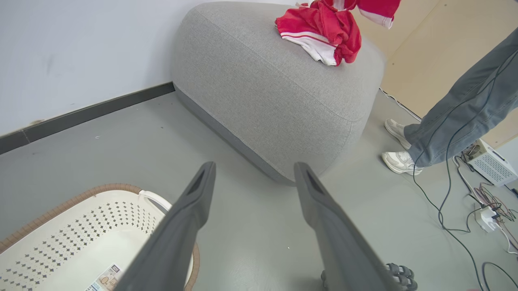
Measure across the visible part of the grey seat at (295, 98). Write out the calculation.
Real span ≈ 51.9 cm
Endpoints: (173, 46), (363, 127)
Span in pixels = √((363 − 173)² + (127 − 46)²) = 207 px
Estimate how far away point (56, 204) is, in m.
0.38
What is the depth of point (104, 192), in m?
0.31
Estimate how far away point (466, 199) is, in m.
1.11
